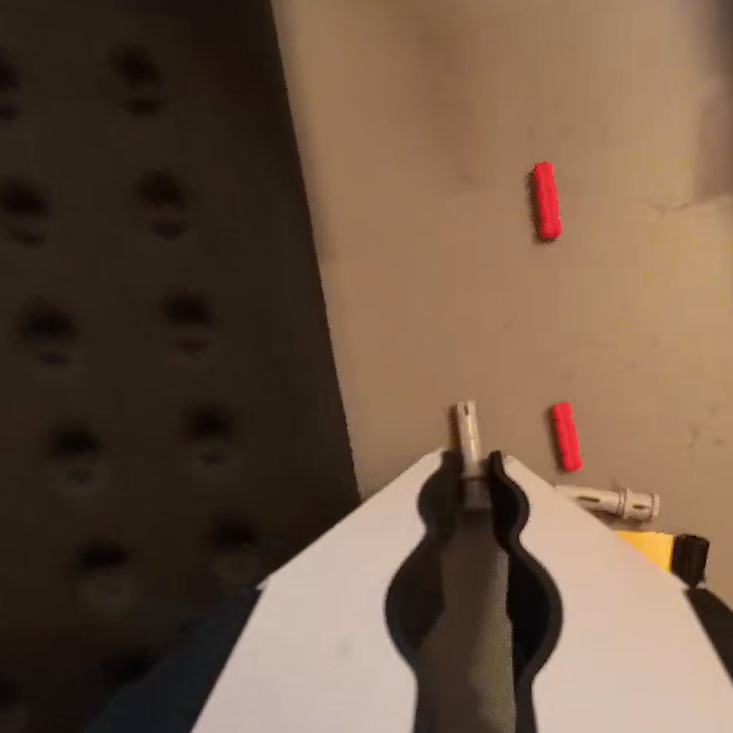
distance from camera to the spot at pixel (x=186, y=496)? Use a full sentence.
Along the camera's viewing axis, the spot at pixel (x=186, y=496) is 13.4 cm out.
The spot at pixel (x=575, y=459) is how far from the camera? Use a full sentence.
In camera coordinates, the spot at pixel (x=575, y=459) has a depth of 14.6 cm.
Which is closer to the camera if you compare the spot at pixel (x=222, y=161) and the spot at pixel (x=298, y=611)? Use a full sentence.
Between the spot at pixel (x=222, y=161) and the spot at pixel (x=298, y=611), the one more in the foreground is the spot at pixel (x=298, y=611).
depth of the spot at pixel (x=684, y=395)
Use a full sentence.
Looking through the camera, the spot at pixel (x=684, y=395) is about 15.0 cm away.
If I'm looking through this camera, how far away is the spot at pixel (x=142, y=442)? Use a full sentence.
The spot at pixel (x=142, y=442) has a depth from the camera of 13.6 cm.
Is the spot at pixel (x=348, y=623) less than 20 cm away from where the picture was taken? Return a boolean.
True
